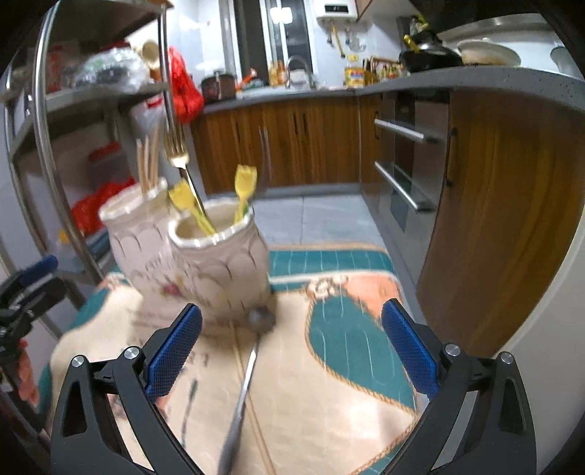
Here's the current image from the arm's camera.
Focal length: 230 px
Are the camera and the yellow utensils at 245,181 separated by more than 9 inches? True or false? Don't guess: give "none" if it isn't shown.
false
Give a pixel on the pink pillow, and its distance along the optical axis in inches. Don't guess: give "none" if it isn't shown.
none
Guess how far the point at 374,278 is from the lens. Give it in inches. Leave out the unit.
9.4
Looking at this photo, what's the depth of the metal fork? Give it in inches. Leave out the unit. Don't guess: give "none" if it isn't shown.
8.1
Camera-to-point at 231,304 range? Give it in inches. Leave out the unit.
7.5
